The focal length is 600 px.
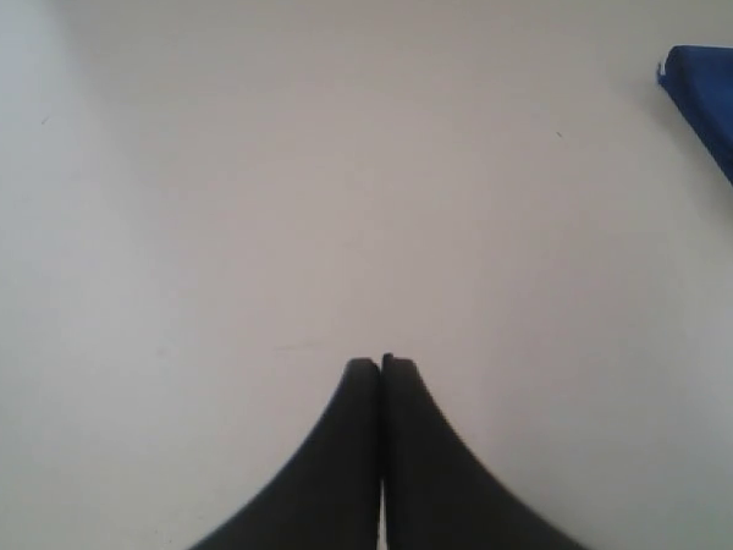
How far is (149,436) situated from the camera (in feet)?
0.852

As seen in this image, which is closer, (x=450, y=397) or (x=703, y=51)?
(x=450, y=397)

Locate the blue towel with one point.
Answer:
[725, 109]

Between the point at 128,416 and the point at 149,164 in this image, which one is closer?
the point at 128,416

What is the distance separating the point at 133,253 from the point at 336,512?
299mm

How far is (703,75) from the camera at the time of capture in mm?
405

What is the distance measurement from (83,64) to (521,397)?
1.464ft

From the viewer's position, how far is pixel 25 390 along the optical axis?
0.279m

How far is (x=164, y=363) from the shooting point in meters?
0.284

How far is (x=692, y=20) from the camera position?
509mm

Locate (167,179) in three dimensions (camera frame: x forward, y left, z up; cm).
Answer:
(38.6, 12.7, 6.2)

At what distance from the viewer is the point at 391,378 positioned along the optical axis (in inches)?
4.22

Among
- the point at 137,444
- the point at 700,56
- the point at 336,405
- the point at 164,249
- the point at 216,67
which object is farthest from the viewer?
the point at 216,67

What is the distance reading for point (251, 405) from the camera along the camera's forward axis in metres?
0.266

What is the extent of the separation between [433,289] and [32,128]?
32.2 centimetres

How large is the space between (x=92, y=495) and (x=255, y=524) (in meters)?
0.211

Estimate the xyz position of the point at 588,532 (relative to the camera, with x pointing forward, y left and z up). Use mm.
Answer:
(225, -81, -93)

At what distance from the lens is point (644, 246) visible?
0.321m
